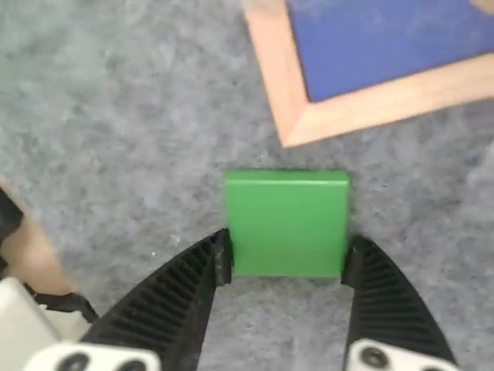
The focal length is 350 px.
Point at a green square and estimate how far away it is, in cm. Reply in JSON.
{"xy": [286, 225], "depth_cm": 11.9}
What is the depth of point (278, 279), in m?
0.134
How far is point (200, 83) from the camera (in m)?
0.100
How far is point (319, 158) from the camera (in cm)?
11.0
